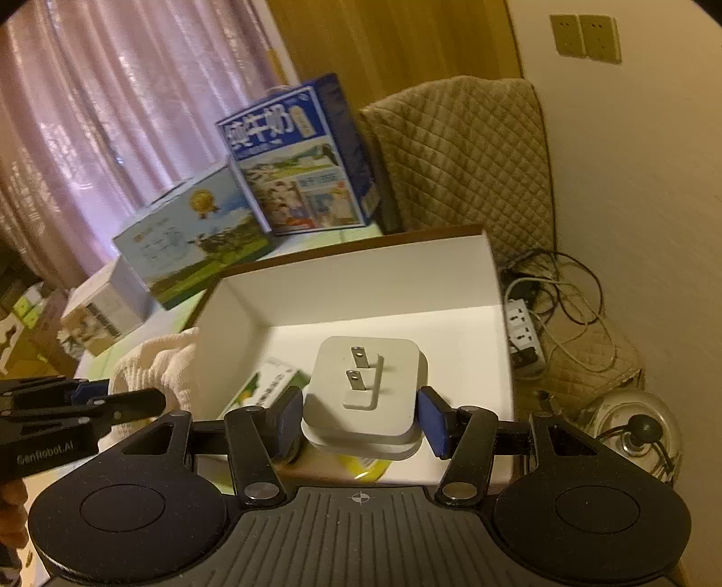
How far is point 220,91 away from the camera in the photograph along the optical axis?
3.665ft

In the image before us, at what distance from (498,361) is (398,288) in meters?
0.14

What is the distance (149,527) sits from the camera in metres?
0.04

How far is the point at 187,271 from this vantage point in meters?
0.61

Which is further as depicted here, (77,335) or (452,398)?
(77,335)

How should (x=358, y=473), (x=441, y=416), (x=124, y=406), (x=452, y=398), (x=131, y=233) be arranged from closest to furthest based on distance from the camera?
(x=441, y=416) → (x=124, y=406) → (x=358, y=473) → (x=452, y=398) → (x=131, y=233)

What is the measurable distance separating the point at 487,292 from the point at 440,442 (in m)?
0.30

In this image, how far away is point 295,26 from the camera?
1.503 feet

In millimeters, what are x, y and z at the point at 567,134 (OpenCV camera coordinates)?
(456, -389, 561)

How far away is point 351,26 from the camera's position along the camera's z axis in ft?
1.56

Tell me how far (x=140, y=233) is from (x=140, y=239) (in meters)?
0.01

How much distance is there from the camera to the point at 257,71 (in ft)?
3.53

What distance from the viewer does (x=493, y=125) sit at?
0.61 m

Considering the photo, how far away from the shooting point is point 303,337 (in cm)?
45.4

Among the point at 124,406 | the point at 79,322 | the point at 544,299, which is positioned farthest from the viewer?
the point at 544,299

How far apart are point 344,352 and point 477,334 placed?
0.25 metres

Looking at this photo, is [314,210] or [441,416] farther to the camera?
[314,210]

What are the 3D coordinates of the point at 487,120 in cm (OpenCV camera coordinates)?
(27.3, -41.0, 60.0)

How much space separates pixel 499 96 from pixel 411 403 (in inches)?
28.25

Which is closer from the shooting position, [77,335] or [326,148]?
[326,148]

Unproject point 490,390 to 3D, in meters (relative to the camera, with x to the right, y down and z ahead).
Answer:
(0.131, 0.078, 0.314)

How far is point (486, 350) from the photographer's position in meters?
0.35

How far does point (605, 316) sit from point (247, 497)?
87.4cm
